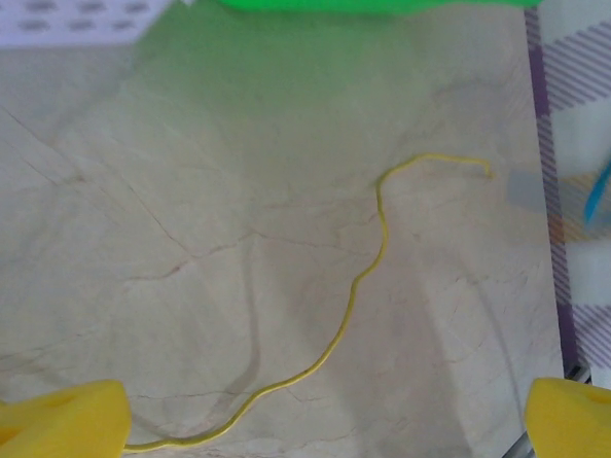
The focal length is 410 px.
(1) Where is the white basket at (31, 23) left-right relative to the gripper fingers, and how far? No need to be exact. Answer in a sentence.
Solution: Compared with the fingertips, the white basket at (31, 23) sits off to the side by 10 cm to the left.
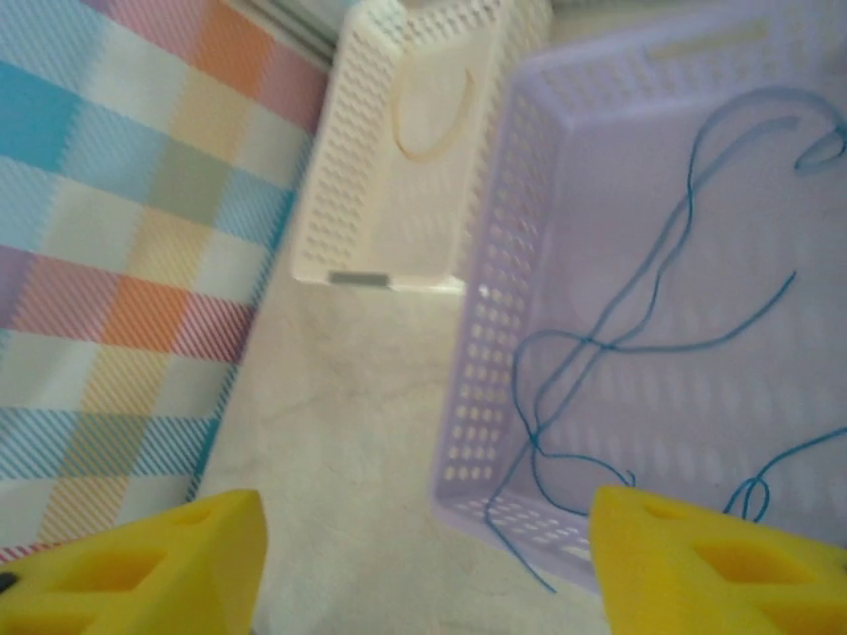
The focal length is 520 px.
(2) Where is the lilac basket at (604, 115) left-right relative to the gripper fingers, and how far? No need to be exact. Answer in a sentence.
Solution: Compared with the fingertips, the lilac basket at (604, 115) sits off to the side by 14 cm to the right.
